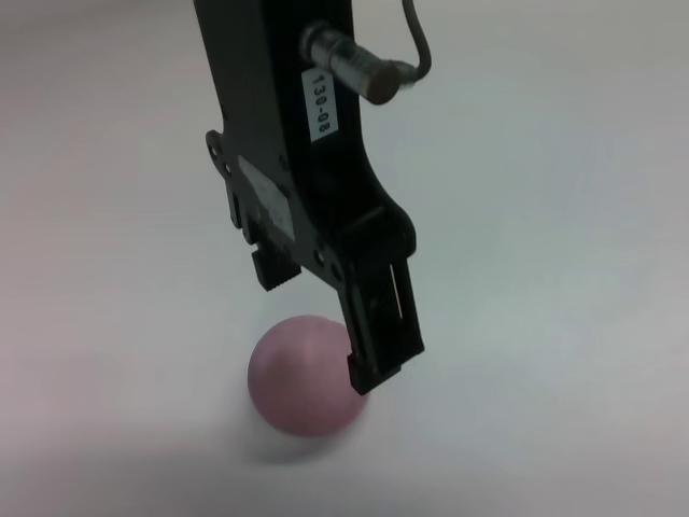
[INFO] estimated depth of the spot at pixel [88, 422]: 447 mm
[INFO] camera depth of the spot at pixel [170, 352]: 455 mm
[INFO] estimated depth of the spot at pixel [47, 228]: 496 mm
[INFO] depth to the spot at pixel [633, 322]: 435 mm
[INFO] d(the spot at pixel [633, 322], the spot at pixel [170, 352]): 310 mm
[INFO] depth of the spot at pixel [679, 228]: 460 mm
